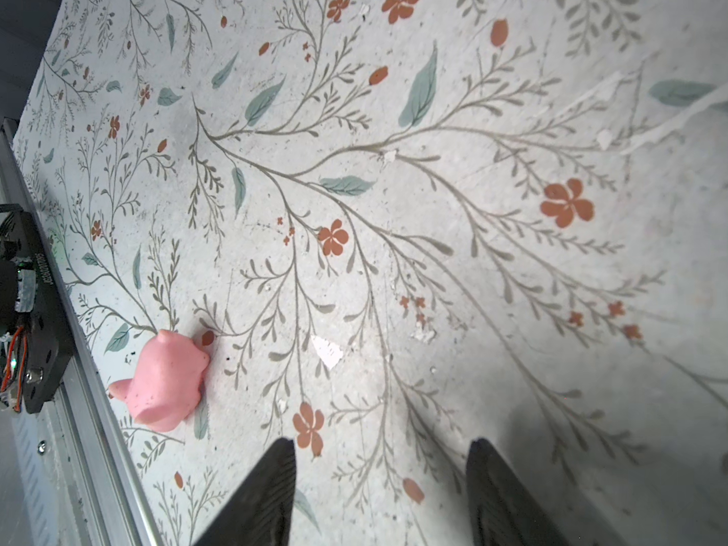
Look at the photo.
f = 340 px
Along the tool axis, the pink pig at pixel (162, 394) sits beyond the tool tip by 5.7 cm.
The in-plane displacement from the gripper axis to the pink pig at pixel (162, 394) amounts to 10.0 cm left and 3.7 cm down.
